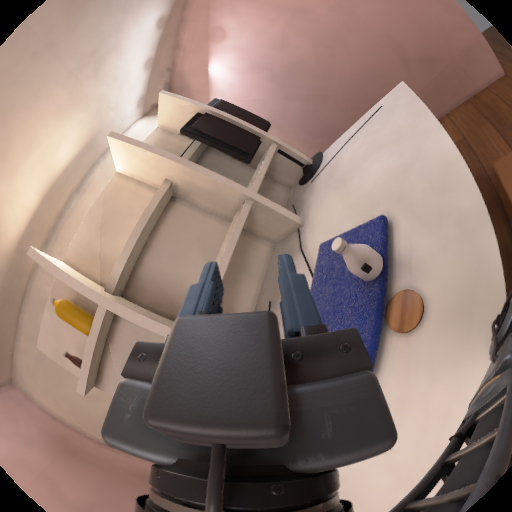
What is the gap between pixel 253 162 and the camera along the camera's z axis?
139.2cm

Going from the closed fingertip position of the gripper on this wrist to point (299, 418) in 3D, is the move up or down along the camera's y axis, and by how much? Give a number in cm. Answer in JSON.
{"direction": "down", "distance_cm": 3.2}

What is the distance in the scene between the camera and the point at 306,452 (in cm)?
3.2

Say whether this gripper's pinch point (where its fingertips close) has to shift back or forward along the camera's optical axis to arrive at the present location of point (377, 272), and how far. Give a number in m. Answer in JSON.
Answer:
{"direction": "forward", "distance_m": 0.265}

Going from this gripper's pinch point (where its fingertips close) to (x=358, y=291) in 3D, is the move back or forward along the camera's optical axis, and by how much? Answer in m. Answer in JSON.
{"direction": "forward", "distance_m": 0.315}

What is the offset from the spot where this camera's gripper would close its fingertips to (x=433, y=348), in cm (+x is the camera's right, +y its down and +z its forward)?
(34.4, 16.3, 8.6)

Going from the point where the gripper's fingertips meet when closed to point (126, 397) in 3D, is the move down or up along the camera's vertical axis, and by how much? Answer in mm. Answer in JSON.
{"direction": "down", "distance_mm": 36}

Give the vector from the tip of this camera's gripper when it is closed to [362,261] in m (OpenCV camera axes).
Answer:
(0.250, -0.001, 0.256)

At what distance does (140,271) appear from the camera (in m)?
0.986

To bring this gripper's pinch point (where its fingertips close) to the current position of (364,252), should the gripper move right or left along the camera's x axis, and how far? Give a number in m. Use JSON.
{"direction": "right", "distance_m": 0.256}

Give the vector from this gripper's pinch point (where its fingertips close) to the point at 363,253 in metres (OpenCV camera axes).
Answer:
(0.253, -0.019, 0.256)

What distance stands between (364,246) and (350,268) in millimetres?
63

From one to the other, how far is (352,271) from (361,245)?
0.067 meters

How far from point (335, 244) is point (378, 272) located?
136mm

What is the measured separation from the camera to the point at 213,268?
0.142m

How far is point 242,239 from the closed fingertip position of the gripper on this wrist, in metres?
1.124

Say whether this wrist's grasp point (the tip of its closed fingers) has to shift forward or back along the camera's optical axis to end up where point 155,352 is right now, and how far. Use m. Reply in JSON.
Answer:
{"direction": "back", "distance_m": 0.090}

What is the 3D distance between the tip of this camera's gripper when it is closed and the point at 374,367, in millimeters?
415

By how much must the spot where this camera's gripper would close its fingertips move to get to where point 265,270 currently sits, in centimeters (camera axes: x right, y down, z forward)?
(6.6, 8.0, 112.2)

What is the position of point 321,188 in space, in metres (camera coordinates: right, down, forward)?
(0.365, -0.376, 1.026)
